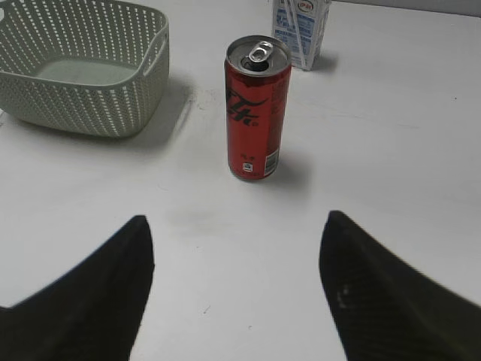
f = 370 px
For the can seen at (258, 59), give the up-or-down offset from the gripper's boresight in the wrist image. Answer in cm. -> To line the gripper up with the can seen at (258, 59) in its own frame, it must move 3.0cm up.
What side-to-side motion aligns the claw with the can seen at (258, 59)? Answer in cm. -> The left-right offset of the can seen at (258, 59) with respect to the end effector is 1.9cm to the right.
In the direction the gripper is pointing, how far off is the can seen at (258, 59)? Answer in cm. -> To be level with the can seen at (258, 59), the gripper must still advance 19.8cm.
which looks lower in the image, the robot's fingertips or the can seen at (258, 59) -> The robot's fingertips are lower in the image.
